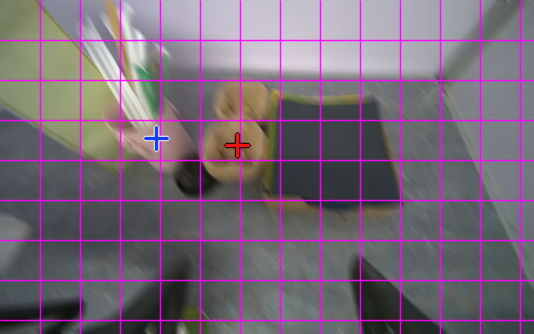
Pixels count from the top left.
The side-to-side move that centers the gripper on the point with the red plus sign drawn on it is 2.4 in to the left.
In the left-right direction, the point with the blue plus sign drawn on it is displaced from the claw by 7.3 in to the left.
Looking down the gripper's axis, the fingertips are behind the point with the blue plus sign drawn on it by 9.2 in.
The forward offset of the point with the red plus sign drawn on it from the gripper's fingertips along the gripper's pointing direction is 11.0 in.
